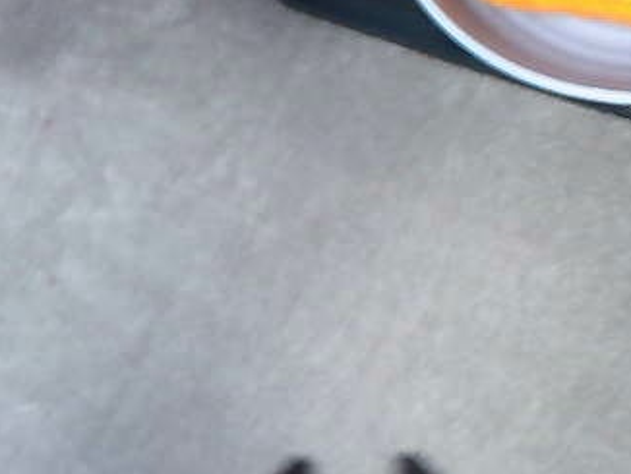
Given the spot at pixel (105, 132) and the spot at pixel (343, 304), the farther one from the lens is the spot at pixel (105, 132).
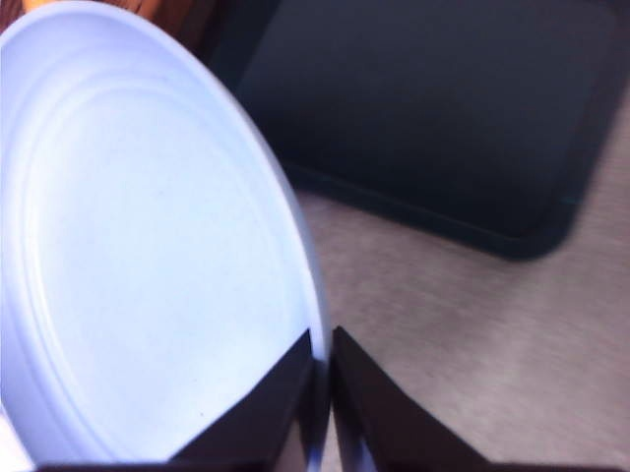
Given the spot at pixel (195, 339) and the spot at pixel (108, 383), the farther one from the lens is the spot at pixel (108, 383).
